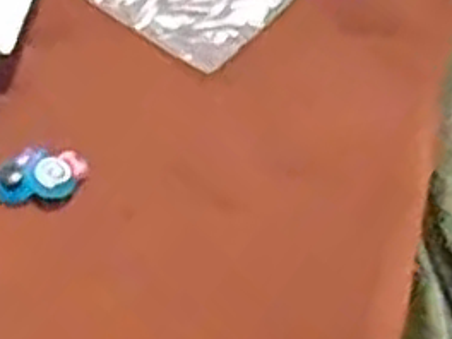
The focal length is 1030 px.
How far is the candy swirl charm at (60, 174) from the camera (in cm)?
41.3
